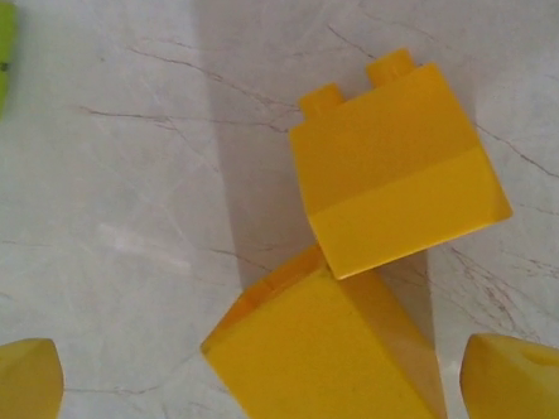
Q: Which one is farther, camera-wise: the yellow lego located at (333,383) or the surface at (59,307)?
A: surface at (59,307)
